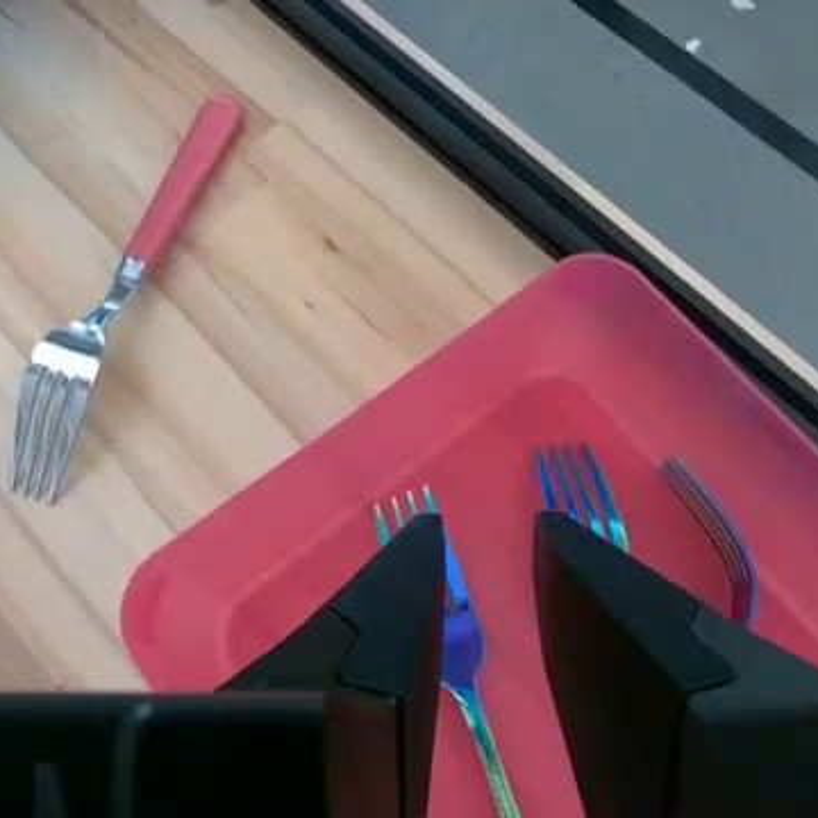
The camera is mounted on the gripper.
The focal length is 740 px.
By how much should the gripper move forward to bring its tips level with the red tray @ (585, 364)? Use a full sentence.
Only counting the approach direction, the red tray is forward of the fingertip plane by 0.180m.

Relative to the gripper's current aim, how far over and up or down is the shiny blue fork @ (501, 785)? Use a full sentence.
Lining up the fingers on the shiny blue fork @ (501, 785) means moving them 0.013m right and 0.139m down.

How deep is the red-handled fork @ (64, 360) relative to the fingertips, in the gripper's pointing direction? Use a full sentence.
In the gripper's forward direction, the gap from the tips to the red-handled fork @ (64, 360) measures 0.160m.

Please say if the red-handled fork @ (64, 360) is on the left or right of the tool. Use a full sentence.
Horizontally, the red-handled fork @ (64, 360) is offset from the gripper to the left.

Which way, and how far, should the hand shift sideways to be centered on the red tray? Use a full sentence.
For the fingers to line up with the red tray, the hand should shift 0.050m right.

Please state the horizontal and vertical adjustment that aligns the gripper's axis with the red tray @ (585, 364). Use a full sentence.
The in-plane displacement from the gripper axis to the red tray @ (585, 364) amounts to 0.050m right and 0.028m down.

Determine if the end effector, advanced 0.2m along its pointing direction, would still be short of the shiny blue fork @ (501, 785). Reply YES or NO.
NO.

